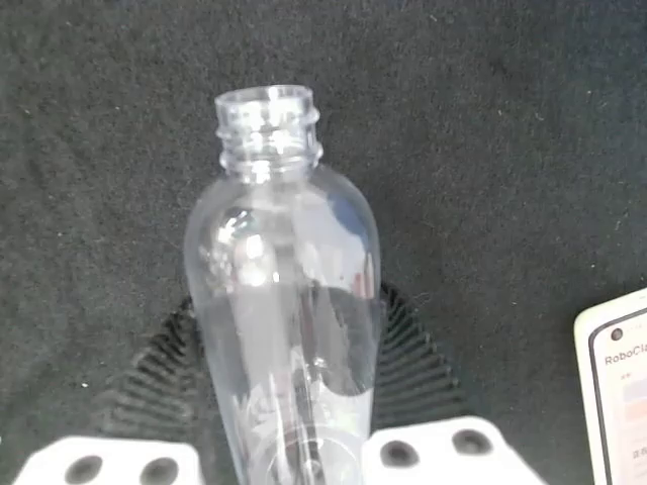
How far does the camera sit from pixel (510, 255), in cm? Pixel (510, 255) sits about 17.1 centimetres away.
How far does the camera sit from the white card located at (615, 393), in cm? The white card located at (615, 393) sits about 18.2 centimetres away.
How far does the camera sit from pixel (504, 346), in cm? Pixel (504, 346) sits about 17.9 centimetres away.
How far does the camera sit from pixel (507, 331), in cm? Pixel (507, 331) sits about 17.8 centimetres away.
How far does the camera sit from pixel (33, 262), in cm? Pixel (33, 262) sits about 14.7 centimetres away.
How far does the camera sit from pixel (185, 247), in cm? Pixel (185, 247) sits about 15.3 centimetres away.
